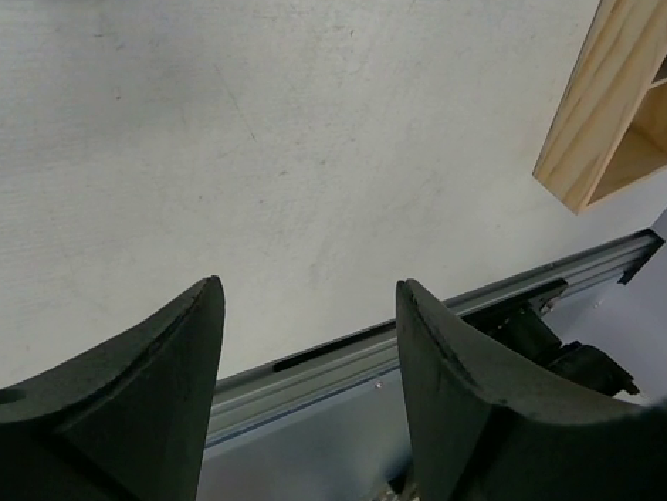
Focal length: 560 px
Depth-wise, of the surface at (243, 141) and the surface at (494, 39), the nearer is the surface at (243, 141).
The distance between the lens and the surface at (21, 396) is 75 mm.
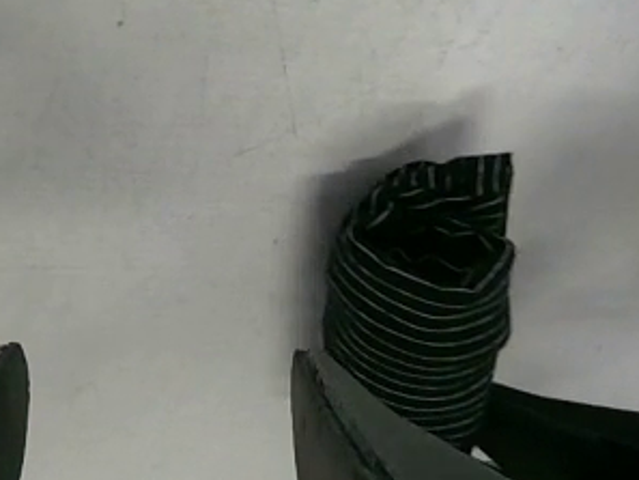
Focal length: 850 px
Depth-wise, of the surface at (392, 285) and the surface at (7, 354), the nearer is the surface at (7, 354).
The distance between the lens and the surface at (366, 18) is 236 mm.
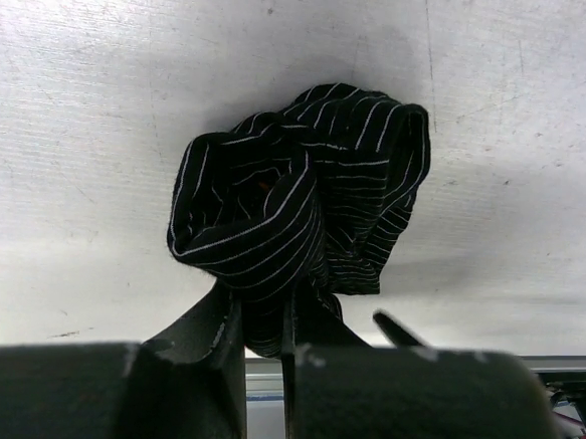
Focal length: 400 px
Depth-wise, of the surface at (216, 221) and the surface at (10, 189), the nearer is the surface at (216, 221).
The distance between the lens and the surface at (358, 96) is 114 mm.
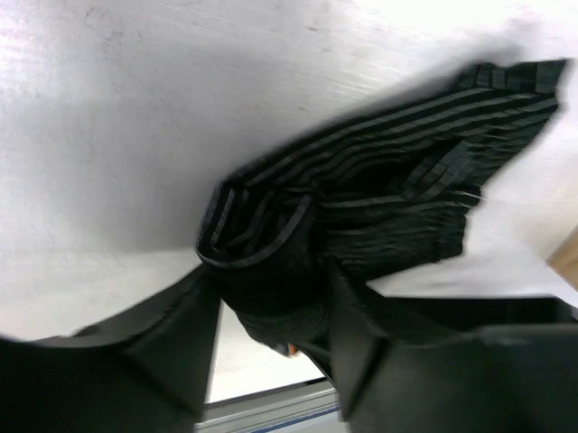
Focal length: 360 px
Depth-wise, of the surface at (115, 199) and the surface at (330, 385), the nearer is the surface at (115, 199).
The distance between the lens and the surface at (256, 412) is 335 mm.
